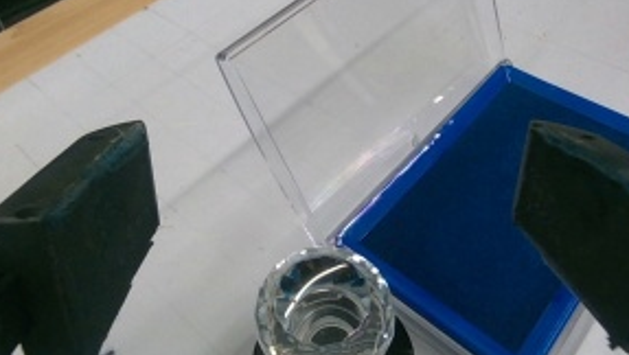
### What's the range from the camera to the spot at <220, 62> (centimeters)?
The camera is 14.3 cm from the spot at <220, 62>.

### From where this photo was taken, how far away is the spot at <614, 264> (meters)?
Estimated at 0.079 m.

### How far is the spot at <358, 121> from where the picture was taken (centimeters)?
Around 19.6 cm.

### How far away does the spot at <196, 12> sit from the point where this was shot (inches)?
Close to 12.5 in.

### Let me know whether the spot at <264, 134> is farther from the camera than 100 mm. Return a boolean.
true

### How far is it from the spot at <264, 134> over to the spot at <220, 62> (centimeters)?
Estimated: 3.0 cm.

